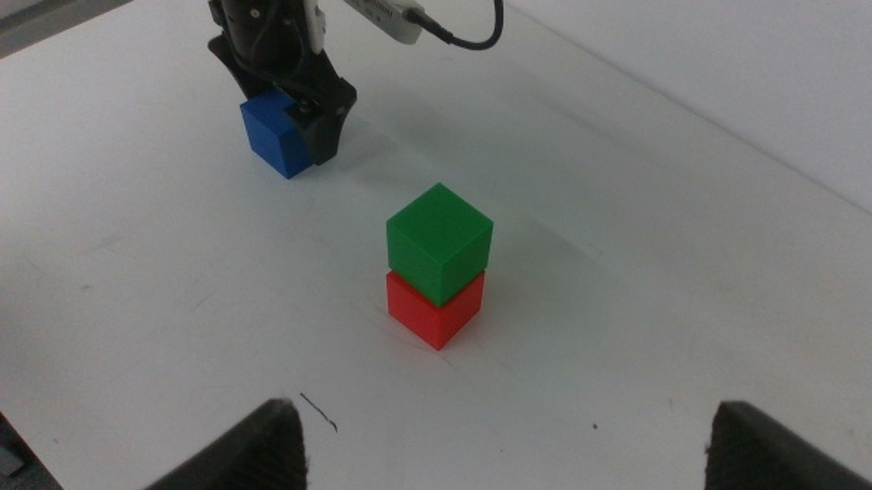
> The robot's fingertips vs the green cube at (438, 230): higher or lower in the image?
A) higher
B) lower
B
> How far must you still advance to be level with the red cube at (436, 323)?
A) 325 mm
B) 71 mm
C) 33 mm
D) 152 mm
A
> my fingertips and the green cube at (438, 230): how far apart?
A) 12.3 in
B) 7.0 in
A
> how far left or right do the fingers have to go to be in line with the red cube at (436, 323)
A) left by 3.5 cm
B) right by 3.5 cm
A
